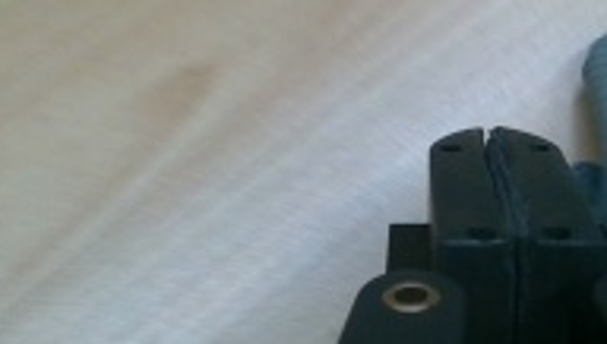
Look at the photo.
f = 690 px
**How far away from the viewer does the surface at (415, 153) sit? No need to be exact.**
Its depth is about 5 in.

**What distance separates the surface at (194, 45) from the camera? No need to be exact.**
I'd say 6 in.

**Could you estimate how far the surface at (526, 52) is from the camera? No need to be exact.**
Its depth is about 5 in.

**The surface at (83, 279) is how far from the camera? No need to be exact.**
Depth: 5 in.

